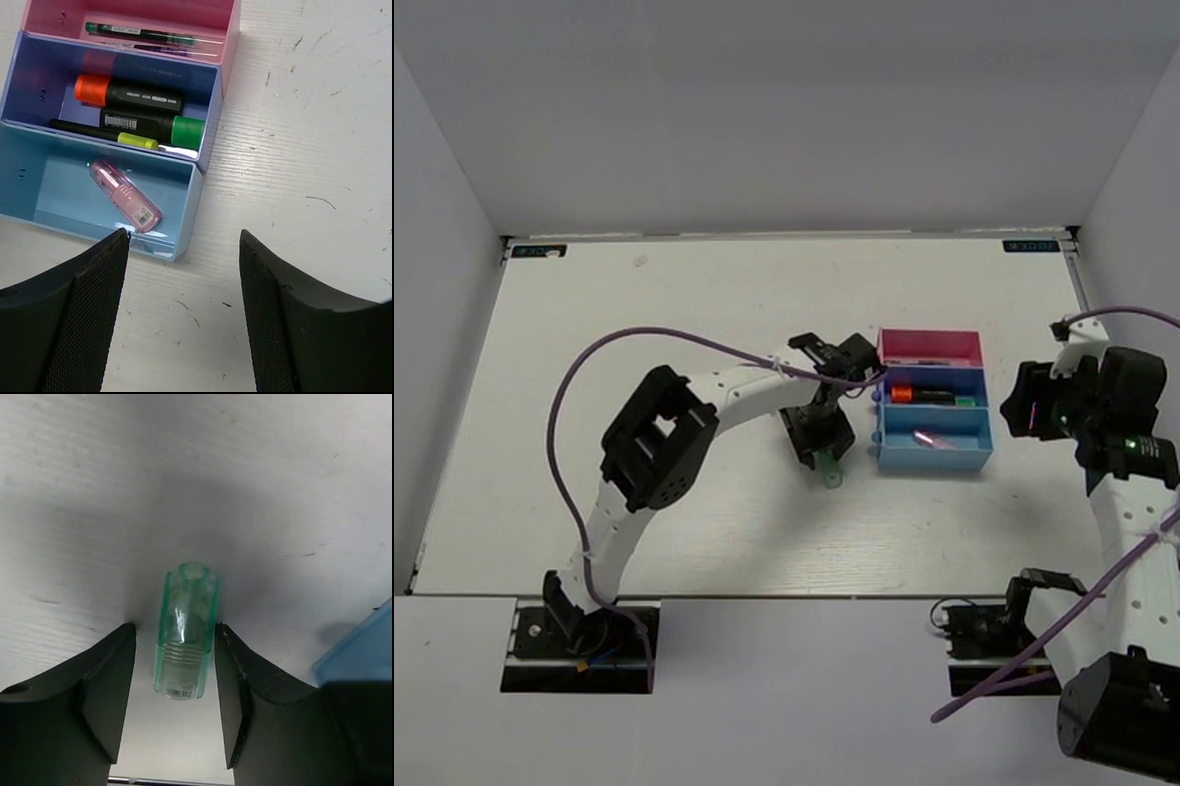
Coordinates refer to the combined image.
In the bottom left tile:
Estimate depth: the point at column 4, row 643.
[A] 7 cm
[B] 22 cm
[C] 10 cm
[D] 15 cm
Answer:
D
Estimate depth: the white table located at column 52, row 492.
[A] 5 cm
[B] 10 cm
[C] 1 cm
[D] 3 cm
Answer:
B
Estimate depth: the pale green marker located at column 190, row 605.
[A] 13 cm
[B] 21 cm
[C] 8 cm
Answer:
A
Estimate depth: the point at column 86, row 413.
[A] 13 cm
[B] 9 cm
Answer:
B
Estimate depth: the point at column 263, row 660.
[A] 3 cm
[B] 1 cm
[C] 5 cm
[D] 10 cm
Answer:
D
Estimate depth: the point at column 162, row 568.
[A] 13 cm
[B] 38 cm
[C] 18 cm
[D] 27 cm
Answer:
A
In this image, is the point at column 55, row 739 over 9 cm away from the camera?
[A] Yes
[B] No
Answer:
B
